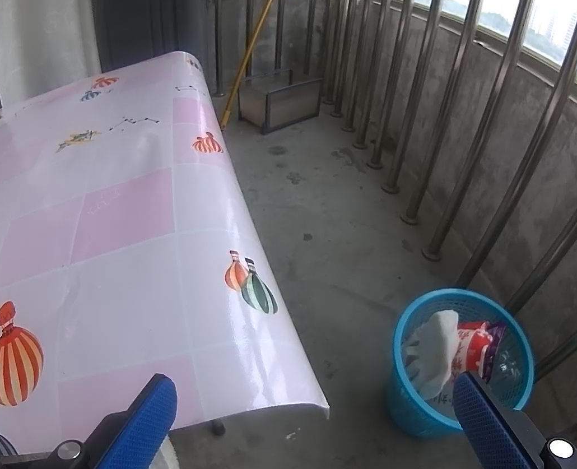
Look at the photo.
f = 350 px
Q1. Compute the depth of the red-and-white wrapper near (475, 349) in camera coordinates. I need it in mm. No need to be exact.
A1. Seen from the camera, the red-and-white wrapper near (475, 349) lies at a depth of 399 millimetres.

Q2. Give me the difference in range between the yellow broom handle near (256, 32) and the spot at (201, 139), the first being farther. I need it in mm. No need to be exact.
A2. Subtracting the depth of the spot at (201, 139) from that of the yellow broom handle near (256, 32) gives 861 millimetres.

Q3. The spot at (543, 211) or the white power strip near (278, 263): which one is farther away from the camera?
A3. I can't see the white power strip here.

